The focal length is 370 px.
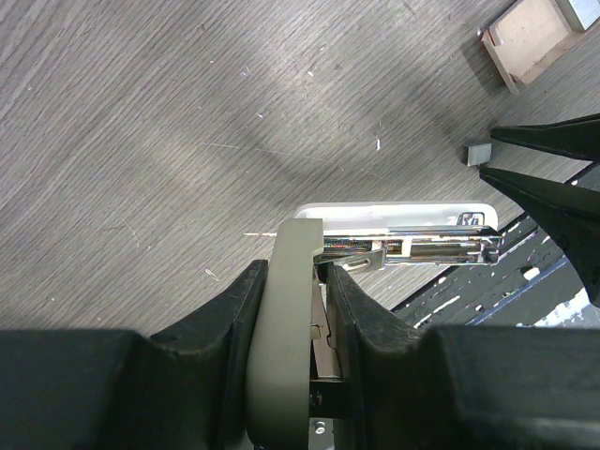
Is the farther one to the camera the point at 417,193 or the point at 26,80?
the point at 417,193

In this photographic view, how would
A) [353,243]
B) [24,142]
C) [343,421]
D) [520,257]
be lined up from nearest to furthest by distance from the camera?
[343,421], [353,243], [24,142], [520,257]

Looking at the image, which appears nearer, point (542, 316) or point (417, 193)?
point (417, 193)

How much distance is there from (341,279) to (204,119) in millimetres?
125

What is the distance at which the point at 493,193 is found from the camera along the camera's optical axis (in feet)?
0.816

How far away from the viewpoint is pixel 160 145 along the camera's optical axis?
19.9cm

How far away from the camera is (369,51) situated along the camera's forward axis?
0.194 metres

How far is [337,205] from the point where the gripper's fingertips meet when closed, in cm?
4.6

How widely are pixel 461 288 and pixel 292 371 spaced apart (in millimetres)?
239

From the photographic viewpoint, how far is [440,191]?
0.241 meters

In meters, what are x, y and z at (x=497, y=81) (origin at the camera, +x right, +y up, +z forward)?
(0.115, 0.085, 0.213)

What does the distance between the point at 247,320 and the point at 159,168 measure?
0.145 metres

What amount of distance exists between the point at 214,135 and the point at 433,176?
13.8 centimetres

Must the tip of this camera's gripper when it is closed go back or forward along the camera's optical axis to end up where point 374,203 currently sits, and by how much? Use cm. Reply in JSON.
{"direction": "forward", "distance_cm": 3.4}

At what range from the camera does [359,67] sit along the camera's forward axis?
0.197 metres

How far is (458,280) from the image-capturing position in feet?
0.921

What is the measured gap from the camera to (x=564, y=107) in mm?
228

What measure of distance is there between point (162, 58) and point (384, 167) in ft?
0.448

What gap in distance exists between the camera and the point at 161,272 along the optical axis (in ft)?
0.771

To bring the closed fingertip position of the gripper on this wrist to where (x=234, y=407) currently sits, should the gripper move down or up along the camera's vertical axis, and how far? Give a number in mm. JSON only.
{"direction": "down", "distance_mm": 18}

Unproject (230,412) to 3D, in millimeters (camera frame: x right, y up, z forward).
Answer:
(-13, -35, 68)

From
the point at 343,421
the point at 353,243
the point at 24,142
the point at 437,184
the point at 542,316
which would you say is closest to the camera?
the point at 343,421

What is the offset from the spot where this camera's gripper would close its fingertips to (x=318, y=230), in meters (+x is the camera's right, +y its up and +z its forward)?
(0.010, 0.015, 0.005)

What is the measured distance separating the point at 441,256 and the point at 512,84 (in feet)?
0.359

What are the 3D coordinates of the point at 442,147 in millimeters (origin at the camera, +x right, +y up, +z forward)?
(88, 49, 227)

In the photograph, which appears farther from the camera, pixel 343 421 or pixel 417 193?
pixel 417 193

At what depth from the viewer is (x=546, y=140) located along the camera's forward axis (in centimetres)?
18.4
